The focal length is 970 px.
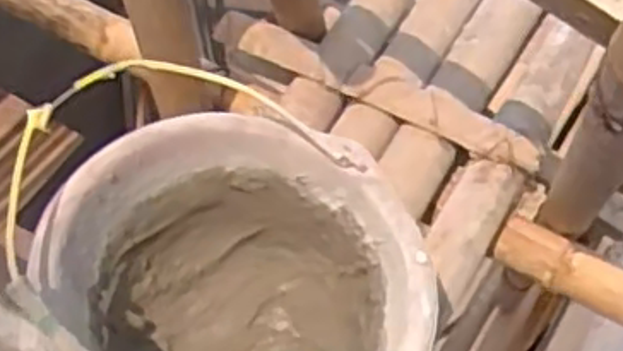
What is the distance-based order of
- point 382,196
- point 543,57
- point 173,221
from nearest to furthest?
point 382,196
point 173,221
point 543,57

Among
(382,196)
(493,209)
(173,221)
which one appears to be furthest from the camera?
(493,209)

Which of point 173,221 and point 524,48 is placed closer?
point 173,221

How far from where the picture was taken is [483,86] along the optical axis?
1051mm

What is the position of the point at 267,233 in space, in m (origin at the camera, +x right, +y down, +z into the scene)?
(-0.039, 0.052, 0.867)

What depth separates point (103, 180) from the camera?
0.75 meters

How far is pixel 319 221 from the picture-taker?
2.640 ft

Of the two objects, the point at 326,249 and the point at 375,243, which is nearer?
the point at 375,243

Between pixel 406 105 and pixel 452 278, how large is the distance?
0.19 metres

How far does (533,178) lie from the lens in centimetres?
104.1

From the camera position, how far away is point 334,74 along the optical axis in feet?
3.38

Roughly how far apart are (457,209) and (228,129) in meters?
0.29

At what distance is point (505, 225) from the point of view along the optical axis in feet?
3.31

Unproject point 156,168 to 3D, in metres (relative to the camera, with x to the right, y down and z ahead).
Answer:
(-0.124, -0.005, 0.783)

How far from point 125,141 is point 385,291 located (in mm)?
234

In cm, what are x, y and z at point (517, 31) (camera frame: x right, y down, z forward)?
(23.2, -16.1, 107.7)

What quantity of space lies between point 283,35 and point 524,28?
27.1 cm

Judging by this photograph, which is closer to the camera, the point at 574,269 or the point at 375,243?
the point at 375,243

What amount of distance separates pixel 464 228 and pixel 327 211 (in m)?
0.21

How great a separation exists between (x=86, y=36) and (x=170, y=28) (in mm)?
293

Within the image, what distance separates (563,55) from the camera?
42.48 inches

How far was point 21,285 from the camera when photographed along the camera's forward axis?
2.154 ft

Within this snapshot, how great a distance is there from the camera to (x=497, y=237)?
101.5 centimetres
